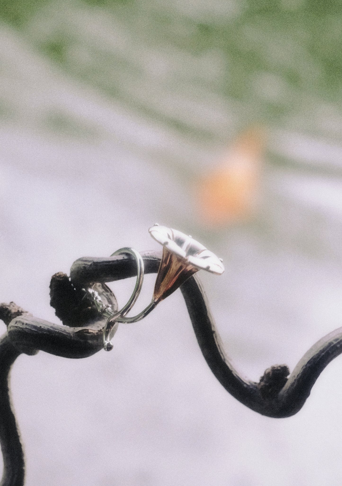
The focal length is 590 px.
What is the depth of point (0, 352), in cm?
14.5
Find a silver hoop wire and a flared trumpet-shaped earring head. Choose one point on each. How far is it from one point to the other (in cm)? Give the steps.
Silver hoop wire: pixel (130, 302), depth ≈ 14.2 cm
Flared trumpet-shaped earring head: pixel (180, 260), depth ≈ 14.8 cm
Gap across the image ≈ 1.6 cm
Depth gap = 14.8 − 14.2 = 0.6 cm
Distance = √(gap across the image² + depth gap²) = √(1.6² + 0.6²) = 1.7 cm
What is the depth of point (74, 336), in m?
0.14
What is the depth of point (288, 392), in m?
0.14
